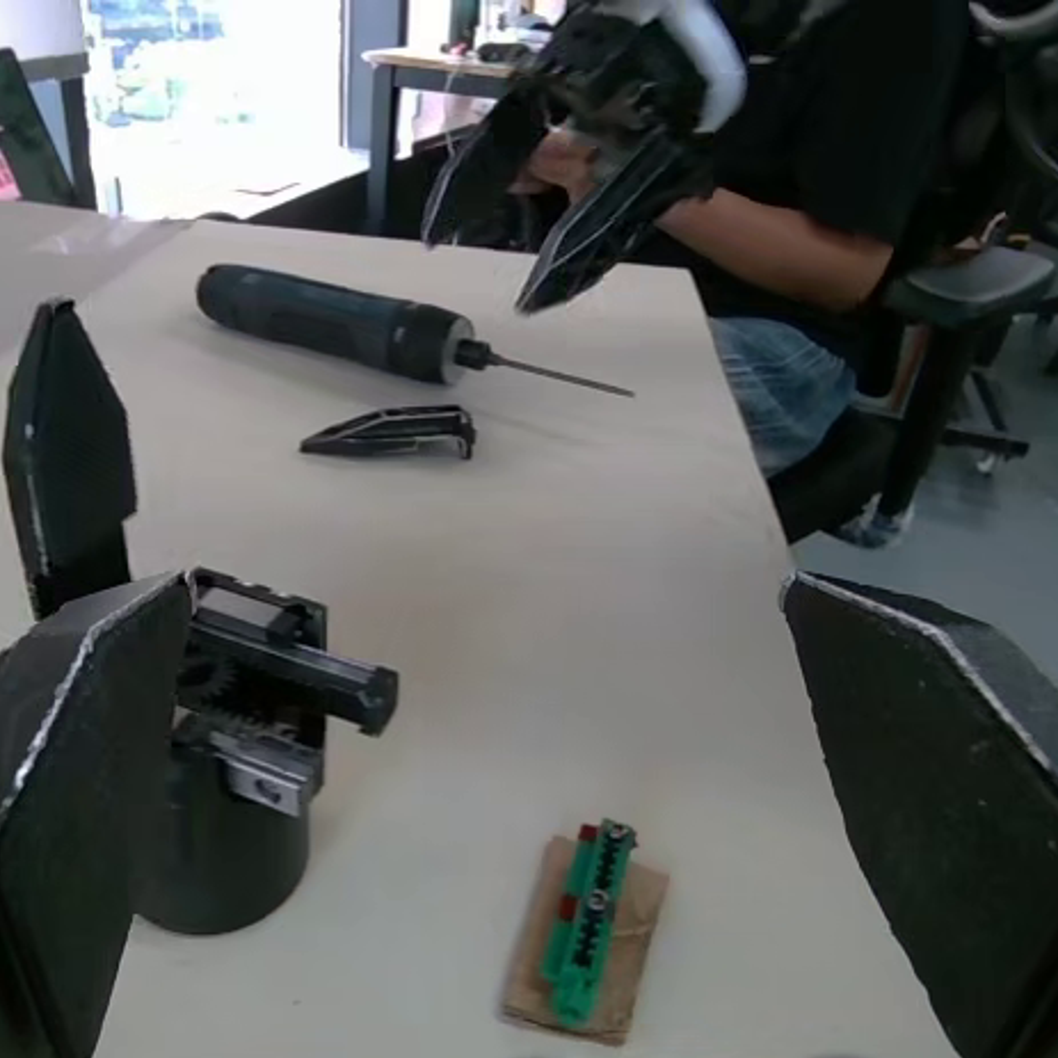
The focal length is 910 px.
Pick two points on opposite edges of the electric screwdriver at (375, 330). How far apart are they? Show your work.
True size: about 25.9 cm
Endpoints: (197, 286), (632, 395)
Size in pixels = sqrt((632 - 197)^2 + (395 - 286)^2) = 448 px
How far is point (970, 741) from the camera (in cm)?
7.0
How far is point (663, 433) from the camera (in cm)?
45.0
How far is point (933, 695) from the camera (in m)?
0.074
